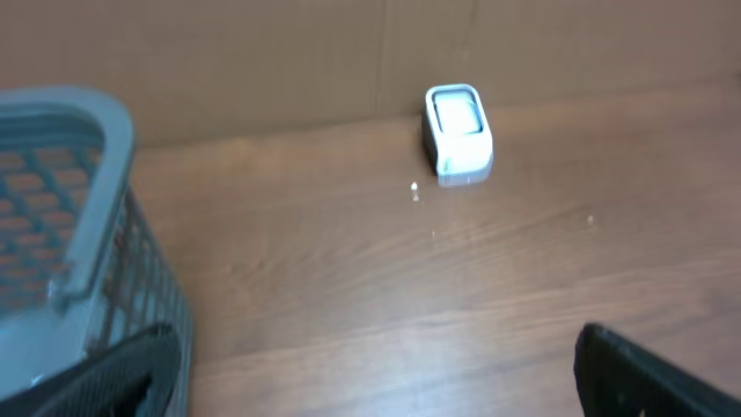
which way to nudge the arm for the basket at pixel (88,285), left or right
Left
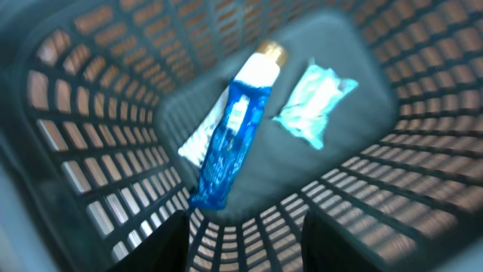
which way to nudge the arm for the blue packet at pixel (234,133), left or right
Left
